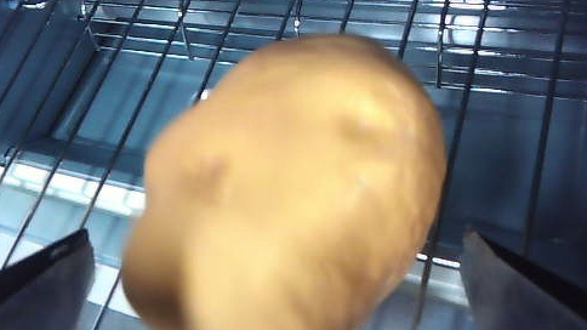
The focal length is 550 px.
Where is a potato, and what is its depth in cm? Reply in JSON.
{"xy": [288, 202], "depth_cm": 9.8}
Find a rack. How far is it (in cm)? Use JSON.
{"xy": [243, 17], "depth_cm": 27.7}
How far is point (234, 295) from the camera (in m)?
0.094
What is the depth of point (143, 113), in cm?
27.6
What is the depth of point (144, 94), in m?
0.275
